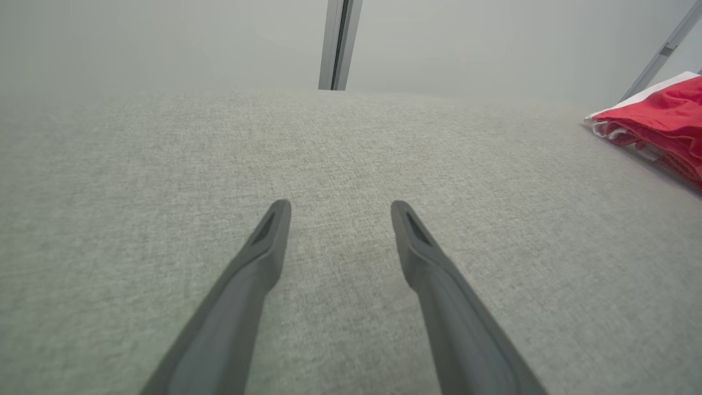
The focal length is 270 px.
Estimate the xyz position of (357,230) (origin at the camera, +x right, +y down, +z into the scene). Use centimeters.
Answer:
(0.3, 1.9, 12.6)

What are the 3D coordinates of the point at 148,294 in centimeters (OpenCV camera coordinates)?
(-6.8, 3.5, 8.9)

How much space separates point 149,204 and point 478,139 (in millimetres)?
231

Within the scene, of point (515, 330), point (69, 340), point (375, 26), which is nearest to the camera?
point (69, 340)

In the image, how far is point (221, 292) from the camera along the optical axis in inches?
2.66

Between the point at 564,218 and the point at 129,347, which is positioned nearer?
the point at 129,347

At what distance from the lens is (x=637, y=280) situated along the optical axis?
13.4cm

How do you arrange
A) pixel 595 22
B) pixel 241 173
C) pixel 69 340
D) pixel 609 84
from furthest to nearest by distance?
pixel 609 84
pixel 595 22
pixel 241 173
pixel 69 340

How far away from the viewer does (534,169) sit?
20.3 centimetres

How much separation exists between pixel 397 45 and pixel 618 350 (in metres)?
0.60

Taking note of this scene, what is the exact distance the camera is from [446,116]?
255 mm

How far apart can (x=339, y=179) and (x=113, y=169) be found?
0.375ft

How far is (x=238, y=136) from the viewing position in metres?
0.17

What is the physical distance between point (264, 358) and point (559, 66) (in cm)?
98.7

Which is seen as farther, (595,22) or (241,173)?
(595,22)

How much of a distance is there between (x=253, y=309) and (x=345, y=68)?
0.58m

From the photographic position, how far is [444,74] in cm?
65.5

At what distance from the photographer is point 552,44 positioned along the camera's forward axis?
68.2cm

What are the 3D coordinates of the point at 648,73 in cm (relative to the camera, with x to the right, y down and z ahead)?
(99.0, -39.0, 83.3)

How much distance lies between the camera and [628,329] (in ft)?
0.36

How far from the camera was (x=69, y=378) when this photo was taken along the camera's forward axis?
6.9cm

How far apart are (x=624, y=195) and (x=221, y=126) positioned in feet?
0.99

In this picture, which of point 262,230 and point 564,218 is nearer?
point 262,230
